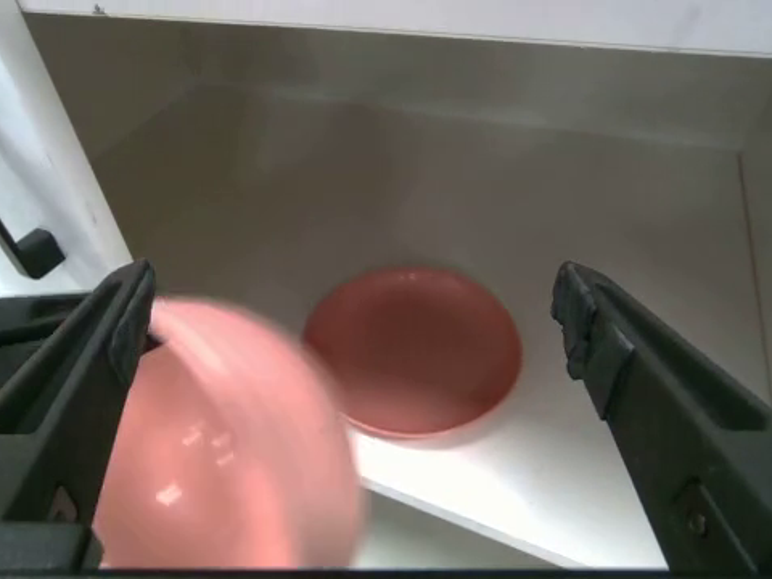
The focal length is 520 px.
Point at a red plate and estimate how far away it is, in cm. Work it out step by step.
Location: (410, 330)
Edges: (343, 389), (498, 300)
Size in pixels = √((498 - 343)² + (389 - 300)²) = 179 px
Physical size ≈ 13.6 cm
Depth = focal length · physical size / size in pixels = 520 · 13.6 / 179 = 39.5 cm
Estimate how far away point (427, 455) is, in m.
0.340
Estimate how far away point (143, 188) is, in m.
0.582
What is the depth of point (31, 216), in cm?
26.7
